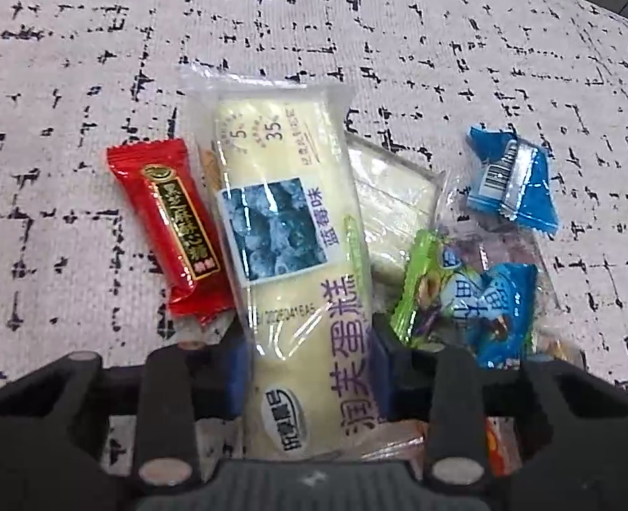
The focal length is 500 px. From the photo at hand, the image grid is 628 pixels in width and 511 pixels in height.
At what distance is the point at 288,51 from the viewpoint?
0.25 metres

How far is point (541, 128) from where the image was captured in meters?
0.27

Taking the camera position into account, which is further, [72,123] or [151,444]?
[72,123]

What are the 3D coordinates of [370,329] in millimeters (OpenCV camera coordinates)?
(16, 21, 139)

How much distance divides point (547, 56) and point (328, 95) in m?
0.22

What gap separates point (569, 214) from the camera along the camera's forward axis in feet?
0.80

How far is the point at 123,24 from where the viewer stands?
0.740ft

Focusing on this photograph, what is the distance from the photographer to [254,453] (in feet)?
0.44

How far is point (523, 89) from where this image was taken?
0.911ft

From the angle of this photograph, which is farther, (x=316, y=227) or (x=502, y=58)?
(x=502, y=58)

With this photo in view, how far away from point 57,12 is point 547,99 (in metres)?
0.29

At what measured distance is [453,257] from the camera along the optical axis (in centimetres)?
18.7

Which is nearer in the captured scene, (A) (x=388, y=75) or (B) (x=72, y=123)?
(B) (x=72, y=123)

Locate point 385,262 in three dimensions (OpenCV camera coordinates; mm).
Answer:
(27, 3, 186)

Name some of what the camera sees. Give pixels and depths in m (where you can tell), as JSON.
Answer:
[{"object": "long yellow cake packet", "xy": [285, 249], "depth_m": 0.144}, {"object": "blue-green packet", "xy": [480, 303], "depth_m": 0.174}, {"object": "blue packet", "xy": [510, 185], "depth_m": 0.212}, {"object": "red candy packet", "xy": [171, 229], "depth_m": 0.171}, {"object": "clear-wrapped white snack", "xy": [393, 202]}]

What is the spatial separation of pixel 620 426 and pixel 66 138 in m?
0.21

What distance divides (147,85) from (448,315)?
0.17m

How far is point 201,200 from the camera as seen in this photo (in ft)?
0.60
